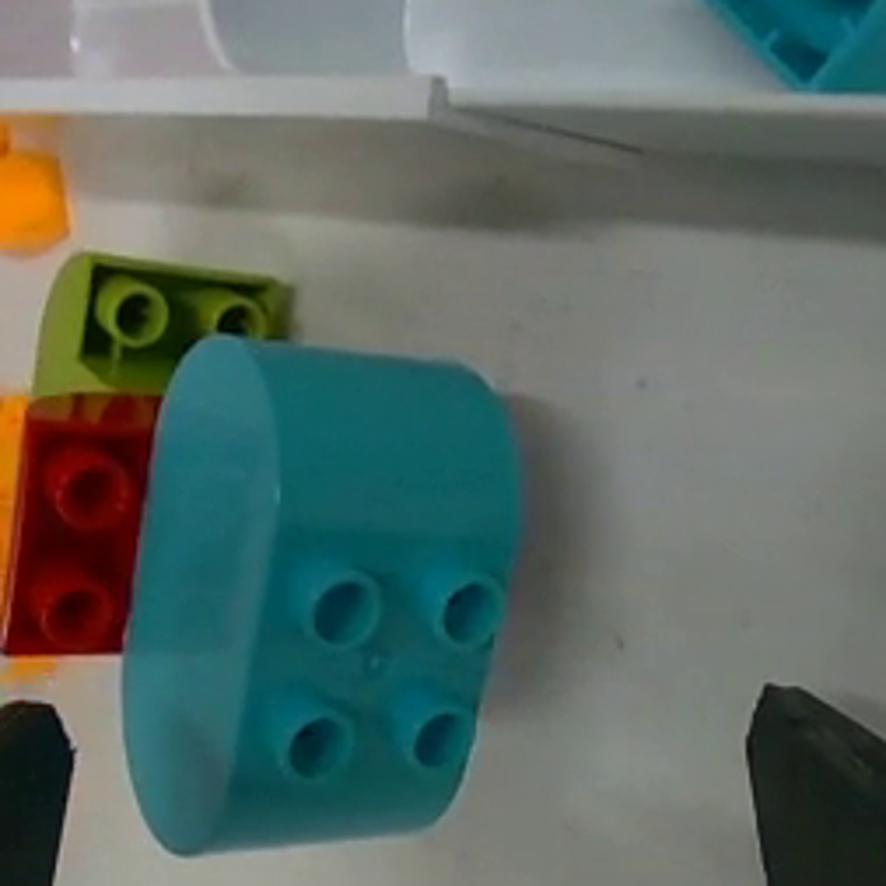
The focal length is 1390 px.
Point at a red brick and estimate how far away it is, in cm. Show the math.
Location: (82, 520)
Endpoints: (10, 517), (139, 533)
Apparent size = sqrt((139 - 10)**2 + (533 - 517)**2) = 130 px
Physical size ~ 1.6 cm
Distance from the camera = focal length * physical size / apparent size = 1390 * 1.6 / 130 = 17.1 cm
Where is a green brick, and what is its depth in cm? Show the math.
Location: (162, 320)
Endpoints: (40, 325), (288, 325)
Apparent size = 288 - 40 = 248 px
Physical size ~ 3.8 cm
Distance from the camera = focal length * physical size / apparent size = 1390 * 3.8 / 248 = 21.3 cm
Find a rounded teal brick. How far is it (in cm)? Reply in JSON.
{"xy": [327, 607], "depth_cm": 15.0}
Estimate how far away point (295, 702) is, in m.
0.151
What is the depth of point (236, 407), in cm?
15.4
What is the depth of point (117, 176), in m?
0.253
